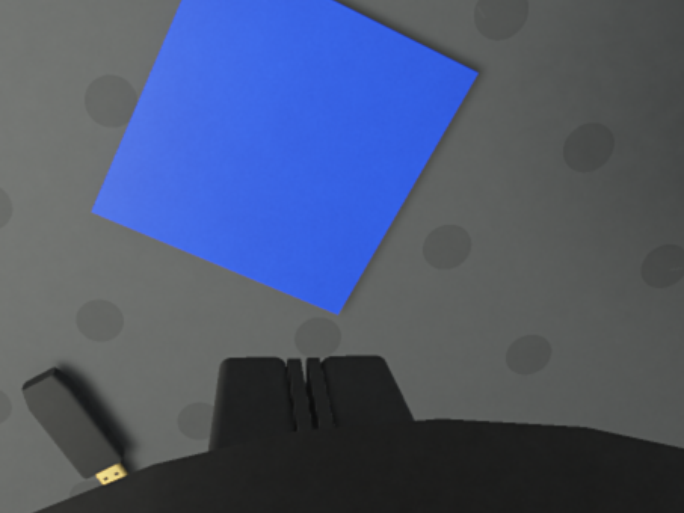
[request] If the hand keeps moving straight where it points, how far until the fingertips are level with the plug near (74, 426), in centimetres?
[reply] 10.3 centimetres
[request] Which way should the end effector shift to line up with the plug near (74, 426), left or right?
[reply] Left
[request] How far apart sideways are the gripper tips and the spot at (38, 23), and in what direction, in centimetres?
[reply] Left by 5.2 centimetres
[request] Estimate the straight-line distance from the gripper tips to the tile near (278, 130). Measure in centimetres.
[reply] 11.0 centimetres
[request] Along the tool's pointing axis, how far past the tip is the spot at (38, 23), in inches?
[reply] 4.4 inches
